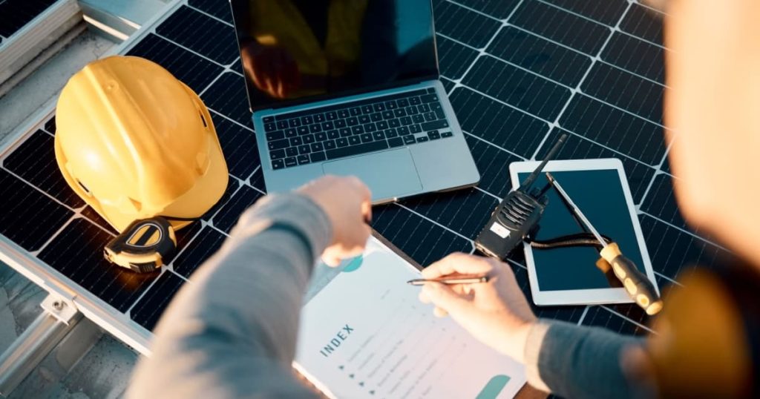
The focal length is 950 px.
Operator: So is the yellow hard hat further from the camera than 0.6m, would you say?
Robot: Yes
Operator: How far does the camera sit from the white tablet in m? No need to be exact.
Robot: 1.3m
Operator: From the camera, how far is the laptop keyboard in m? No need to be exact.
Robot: 1.3m
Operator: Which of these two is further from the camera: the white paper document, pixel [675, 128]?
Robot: Pixel [675, 128]
